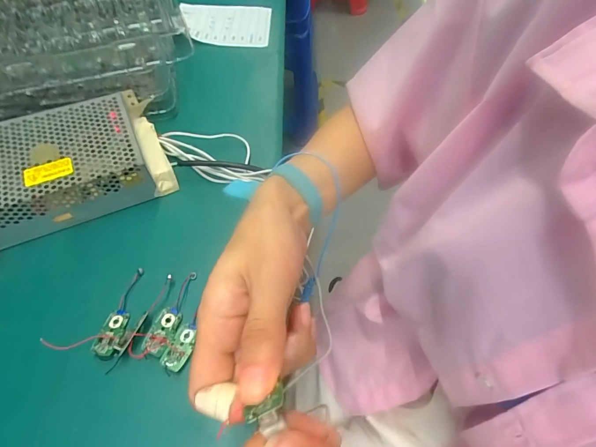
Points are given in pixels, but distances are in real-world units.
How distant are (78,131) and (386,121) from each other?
0.289m

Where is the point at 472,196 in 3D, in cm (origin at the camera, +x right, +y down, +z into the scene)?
(10.7, -1.7, 21.2)

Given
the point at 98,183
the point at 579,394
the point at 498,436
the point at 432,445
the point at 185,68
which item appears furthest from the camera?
the point at 185,68

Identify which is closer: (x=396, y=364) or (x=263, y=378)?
(x=263, y=378)

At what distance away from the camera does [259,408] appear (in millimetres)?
146

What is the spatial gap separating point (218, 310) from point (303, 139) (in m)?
1.380

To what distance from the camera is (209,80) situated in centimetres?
45.8

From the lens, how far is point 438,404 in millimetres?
338

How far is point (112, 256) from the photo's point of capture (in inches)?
12.83

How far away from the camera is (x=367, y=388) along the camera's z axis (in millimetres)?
380

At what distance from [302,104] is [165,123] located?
3.466ft

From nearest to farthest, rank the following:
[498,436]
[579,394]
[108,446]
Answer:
1. [579,394]
2. [498,436]
3. [108,446]

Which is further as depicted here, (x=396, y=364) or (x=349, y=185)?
(x=396, y=364)

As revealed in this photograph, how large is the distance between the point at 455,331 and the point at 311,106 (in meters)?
1.322

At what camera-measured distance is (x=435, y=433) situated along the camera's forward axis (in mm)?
346

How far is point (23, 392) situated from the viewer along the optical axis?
0.265m

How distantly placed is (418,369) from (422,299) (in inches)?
4.63

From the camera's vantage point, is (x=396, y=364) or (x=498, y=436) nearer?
(x=498, y=436)

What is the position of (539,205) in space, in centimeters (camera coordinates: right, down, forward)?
(12.2, -0.9, 17.5)

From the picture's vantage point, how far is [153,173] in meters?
0.344

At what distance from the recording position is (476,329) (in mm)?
217

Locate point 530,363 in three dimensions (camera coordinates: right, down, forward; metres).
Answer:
(0.133, 0.080, 0.197)

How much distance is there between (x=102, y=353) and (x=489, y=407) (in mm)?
284
